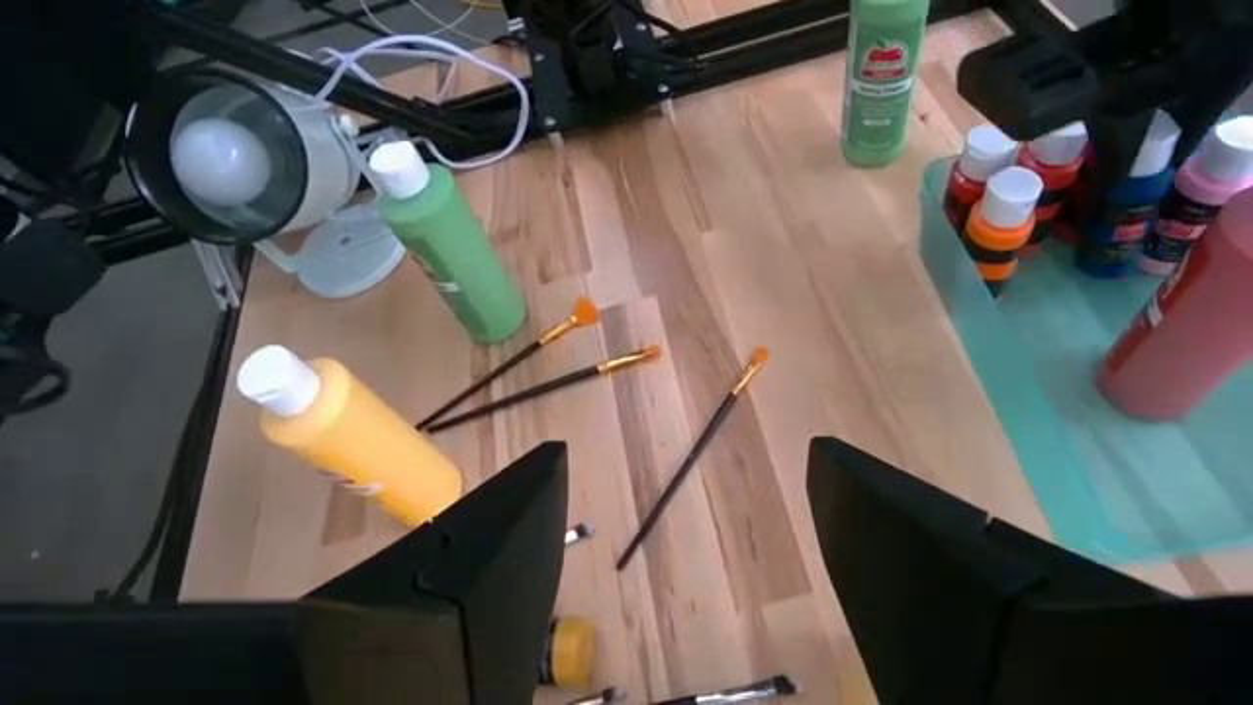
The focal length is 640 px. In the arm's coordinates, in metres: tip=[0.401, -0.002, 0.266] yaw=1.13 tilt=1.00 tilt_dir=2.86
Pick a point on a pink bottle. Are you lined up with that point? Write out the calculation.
Pink bottle: pixel (1185, 343)
Where the gripper would land if lowered vertically: (788, 689)
Offset right in the image: about 0.210 m
Offset up in the image: about 0.134 m
Image right, in the arm's axes = (cos(yaw), sin(yaw)) = (cos(1.13), sin(1.13)) = (0.427, 0.904)
Image up, in the arm's axes = (-sin(yaw), cos(yaw)) = (-0.904, 0.427)
Move = offset right * image right + offset up * image up = 0.210 * (0.427, 0.904) + 0.134 * (-0.904, 0.427) = (-0.031, 0.247) m
New position = tip + move = (0.401, -0.002) + (-0.031, 0.247) = (0.370, 0.245) m
Distance to move = sqrt((-0.031)^2 + 0.247^2) = 0.249 m
Lined up (within 0.02 m)? 0.249 >= 0.02, so no
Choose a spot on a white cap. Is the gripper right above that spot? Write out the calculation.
White cap: pixel (277, 380)
Where the gripper would land if lowered vertically: (788, 689)
Offset right in the image: about -0.209 m
Offset up in the image: about 0.109 m
Image right, in the arm's axes = (cos(yaw), sin(yaw)) = (cos(1.13), sin(1.13)) = (0.427, 0.904)
Image up, in the arm's axes = (-sin(yaw), cos(yaw)) = (-0.904, 0.427)
Move = offset right * image right + offset up * image up = -0.209 * (0.427, 0.904) + 0.109 * (-0.904, 0.427) = (-0.188, -0.142) m
New position = tip + move = (0.401, -0.002) + (-0.188, -0.142) = (0.213, -0.144) m
Distance to move = sqrt((-0.188)^2 + (-0.142)^2) = 0.236 m
Lined up (within 0.02 m)? 0.236 >= 0.02, so no
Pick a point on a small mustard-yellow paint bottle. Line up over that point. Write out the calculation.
Small mustard-yellow paint bottle: pixel (327, 420)
Where the gripper would land if lowered vertically: (788, 689)
Offset right in the image: about -0.199 m
Offset up in the image: about 0.103 m
Image right, in the arm's axes = (cos(yaw), sin(yaw)) = (cos(1.13), sin(1.13)) = (0.427, 0.904)
Image up, in the arm's axes = (-sin(yaw), cos(yaw)) = (-0.904, 0.427)
Move = offset right * image right + offset up * image up = -0.199 * (0.427, 0.904) + 0.103 * (-0.904, 0.427) = (-0.178, -0.136) m
New position = tip + move = (0.401, -0.002) + (-0.178, -0.136) = (0.223, -0.138) m
Distance to move = sqrt((-0.178)^2 + (-0.136)^2) = 0.224 m
Lined up before moving (within 0.02 m)? 0.224 >= 0.02, so no
